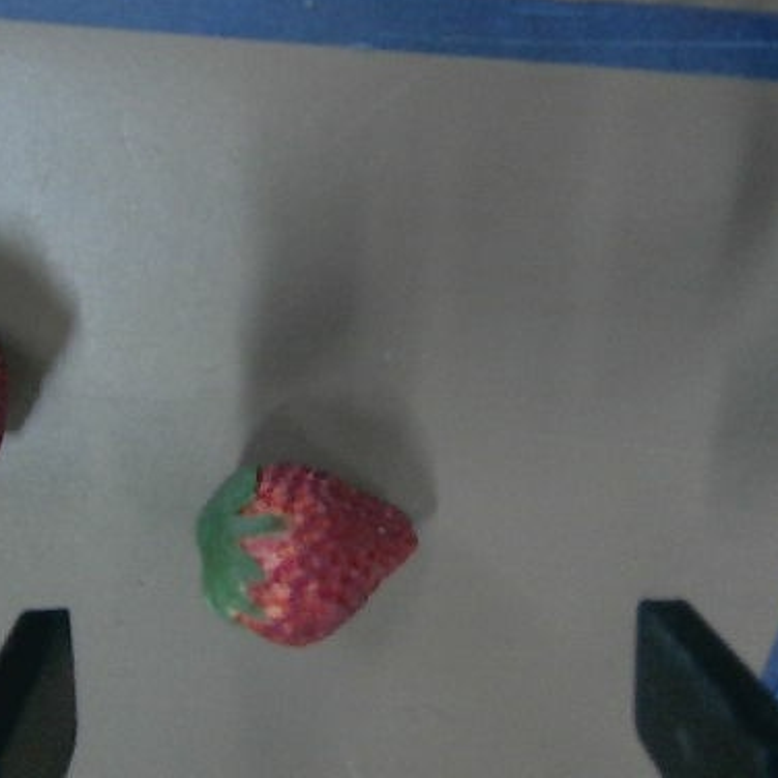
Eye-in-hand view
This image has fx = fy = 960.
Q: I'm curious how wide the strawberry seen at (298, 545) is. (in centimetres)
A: Approximately 3.2cm.
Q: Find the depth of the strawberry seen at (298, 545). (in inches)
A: Approximately 6.2in.
